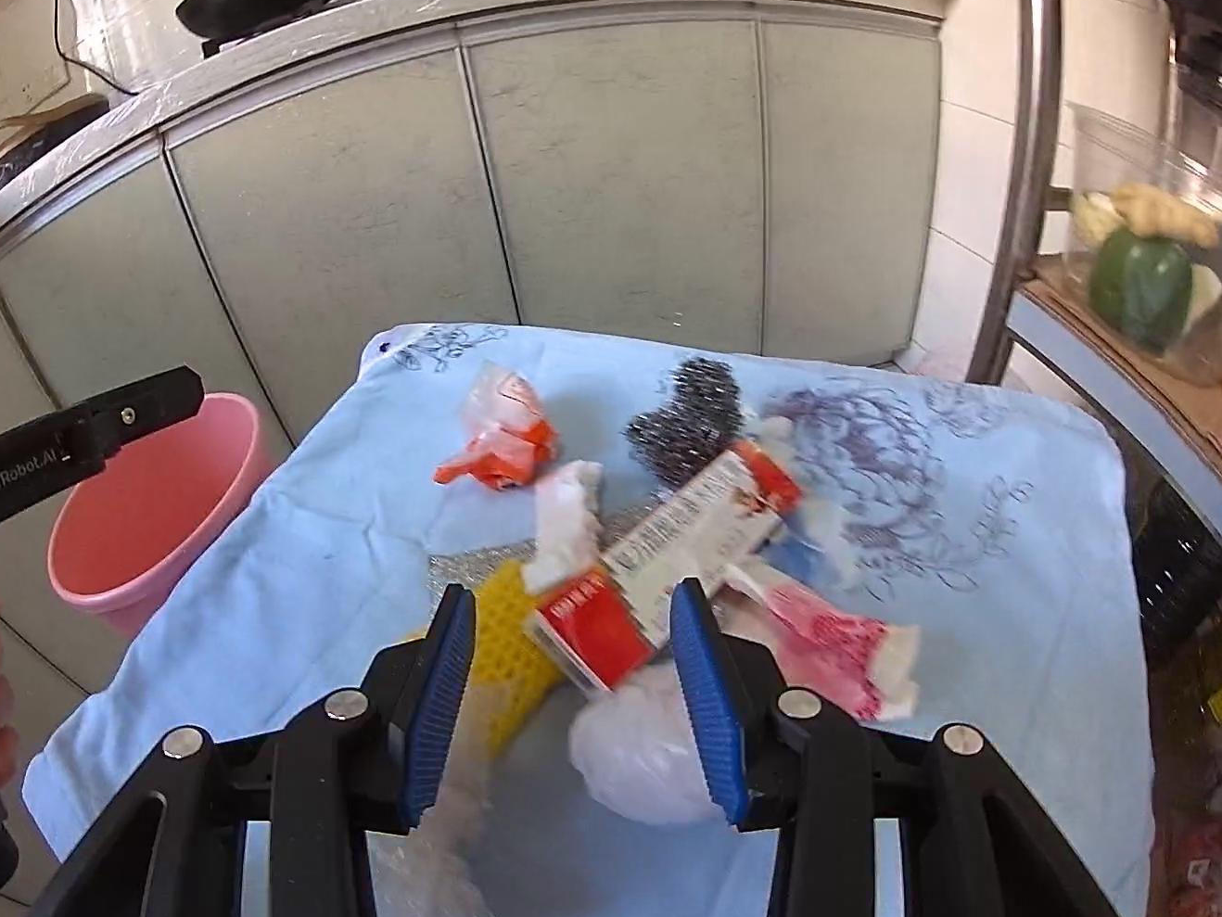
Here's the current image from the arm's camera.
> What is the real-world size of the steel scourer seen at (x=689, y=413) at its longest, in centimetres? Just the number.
6.3
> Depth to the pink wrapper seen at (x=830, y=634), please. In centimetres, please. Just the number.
18.9
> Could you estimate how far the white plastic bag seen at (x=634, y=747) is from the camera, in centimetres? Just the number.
15.8
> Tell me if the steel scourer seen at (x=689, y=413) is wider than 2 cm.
yes
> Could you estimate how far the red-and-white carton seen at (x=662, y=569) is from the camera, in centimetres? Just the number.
21.4
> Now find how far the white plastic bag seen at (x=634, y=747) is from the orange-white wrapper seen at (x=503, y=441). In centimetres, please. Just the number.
17.0
